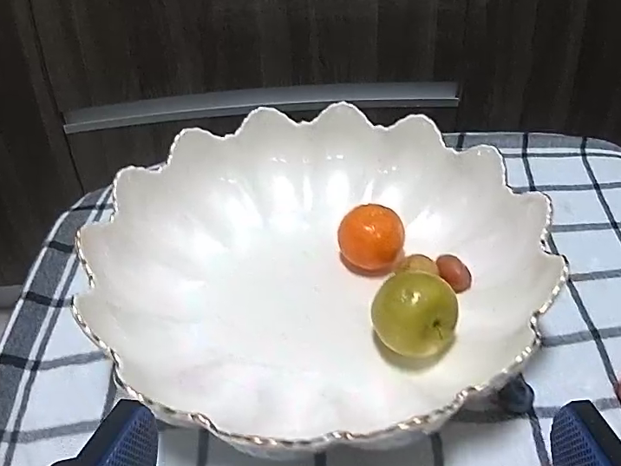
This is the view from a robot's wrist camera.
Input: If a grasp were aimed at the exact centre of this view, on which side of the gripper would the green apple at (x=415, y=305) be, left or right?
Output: Right
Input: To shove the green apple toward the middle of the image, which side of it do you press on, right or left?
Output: Right
